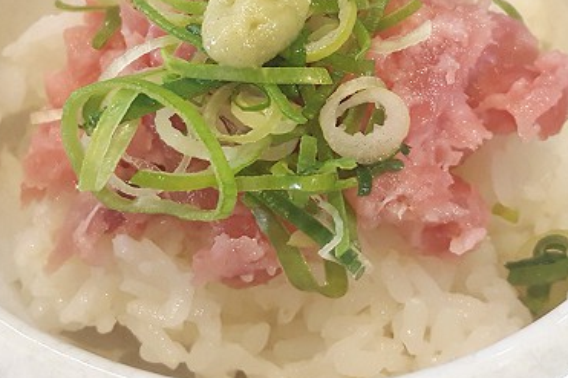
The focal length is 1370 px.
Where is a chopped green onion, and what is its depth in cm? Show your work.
Position in the image: (118, 135)
Endpoints: (66, 103), (235, 201)
Size in the image = √((235 − 66)² + (201 − 103)²) = 195 px
True size ≈ 2.6 cm
Depth = focal length × true size ÷ size in the image = 1370 × 2.6 ÷ 195 = 18.3 cm
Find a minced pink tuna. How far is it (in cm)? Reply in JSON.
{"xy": [412, 201], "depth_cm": 18.7}
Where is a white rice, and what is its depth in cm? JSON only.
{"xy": [279, 311], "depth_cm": 19.8}
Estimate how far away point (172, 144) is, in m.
0.186
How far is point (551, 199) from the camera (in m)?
0.209
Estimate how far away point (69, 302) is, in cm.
19.7
